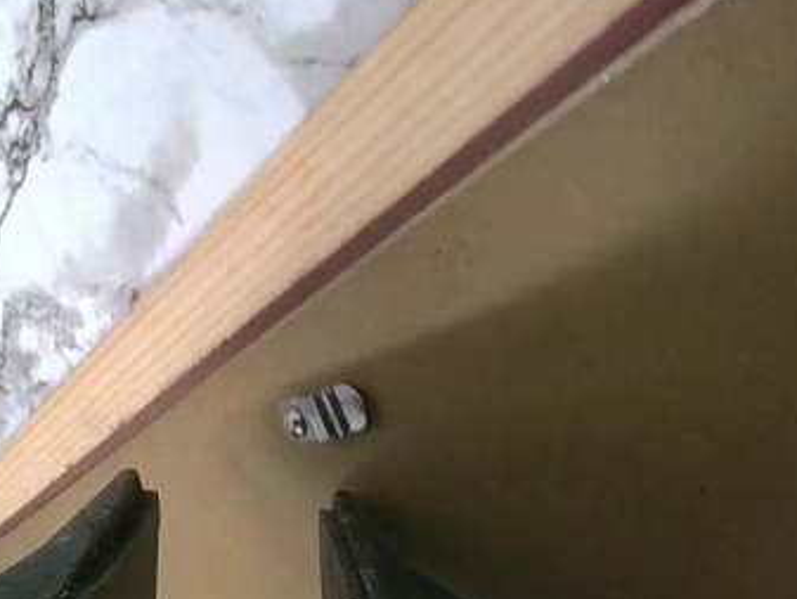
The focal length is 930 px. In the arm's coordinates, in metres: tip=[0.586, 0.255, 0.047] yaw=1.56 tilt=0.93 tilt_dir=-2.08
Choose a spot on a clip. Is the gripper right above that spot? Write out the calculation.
Clip: at (325, 415)
Going straight down, the gripper lands at: (300, 482)
Gap right in the picture ≈ 0.008 m
Gap up in the picture ≈ 0.017 m
Picture right, in the arm's axes = (cos(yaw), sin(yaw)) = (cos(1.56), sin(1.56)) = (0.011, 1.000)
Picture up, in the arm's axes = (-sin(yaw), cos(yaw)) = (-1.000, 0.011)
Move = gap right × picture right + gap up × picture up = 0.008 × (0.011, 1.000) + 0.017 × (-1.000, 0.011) = (-0.017, 0.008) m
New position = tip + move = (0.586, 0.255) + (-0.017, 0.008) = (0.569, 0.263) m
Distance to move = √((-0.017)² + 0.008²) = 0.019 m
Lined up (within 0.02 m)? 0.019 < 0.02, so yes
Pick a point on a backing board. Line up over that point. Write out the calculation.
Backing board: at (644, 363)
Going straight down, the gripper lands at: (300, 482)
Gap right in the picture ≈ 0.054 m
Gap up in the picture ≈ 0.040 m
Picture right, in the arm's axes = (cos(yaw), sin(yaw)) = (cos(1.56), sin(1.56)) = (0.011, 1.000)
Picture up, in the arm's axes = (-sin(yaw), cos(yaw)) = (-1.000, 0.011)
Move = gap right × picture right + gap up × picture up = 0.054 × (0.011, 1.000) + 0.040 × (-1.000, 0.011) = (-0.039, 0.054) m
New position = tip + move = (0.586, 0.255) + (-0.039, 0.054) = (0.547, 0.309) m
Distance to move = √((-0.039)² + 0.054²) = 0.067 m
Already lined up (within 0.02 m)? 0.067 ≥ 0.02, so no
